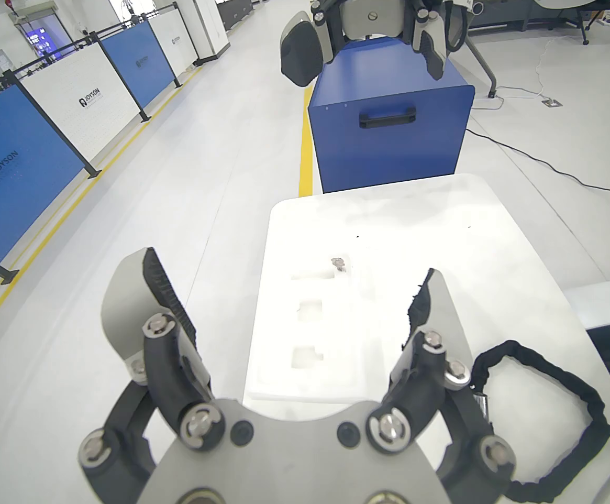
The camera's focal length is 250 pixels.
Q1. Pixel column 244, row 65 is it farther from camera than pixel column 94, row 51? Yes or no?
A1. Yes

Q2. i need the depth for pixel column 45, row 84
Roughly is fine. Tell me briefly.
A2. Looks like 2.3 metres.

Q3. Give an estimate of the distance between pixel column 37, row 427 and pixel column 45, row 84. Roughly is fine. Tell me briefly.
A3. Best guess: 3.2 metres.

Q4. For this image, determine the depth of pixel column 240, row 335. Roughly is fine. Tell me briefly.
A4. 1.2 metres or so.

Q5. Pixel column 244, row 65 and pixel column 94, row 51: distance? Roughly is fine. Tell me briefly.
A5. Around 2.3 metres.

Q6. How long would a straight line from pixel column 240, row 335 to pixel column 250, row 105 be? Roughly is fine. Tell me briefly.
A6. Roughly 3.0 metres in a straight line.

